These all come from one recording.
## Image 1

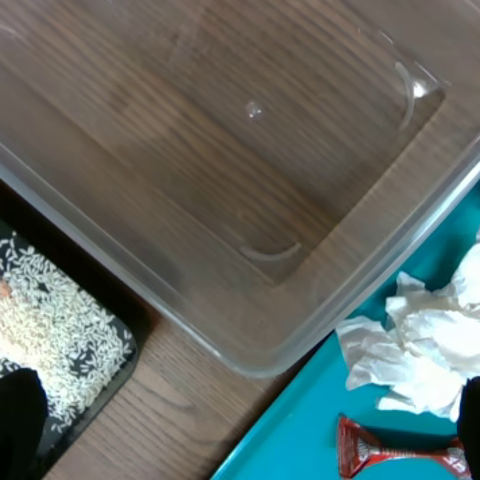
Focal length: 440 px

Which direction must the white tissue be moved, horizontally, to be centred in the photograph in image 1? left
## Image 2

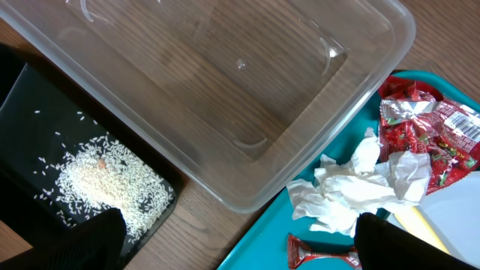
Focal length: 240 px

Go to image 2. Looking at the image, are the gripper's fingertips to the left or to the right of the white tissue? left
